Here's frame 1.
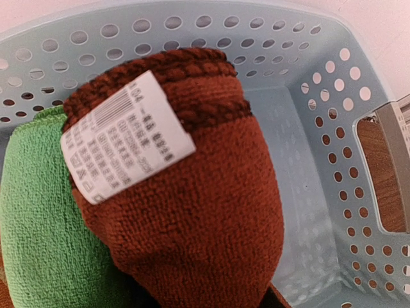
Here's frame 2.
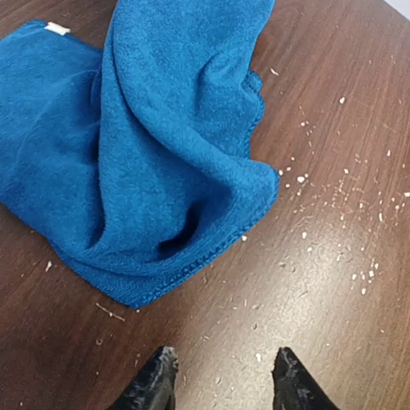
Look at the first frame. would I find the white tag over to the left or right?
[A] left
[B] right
[A]
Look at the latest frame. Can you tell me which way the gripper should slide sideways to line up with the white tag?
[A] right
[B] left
[B]
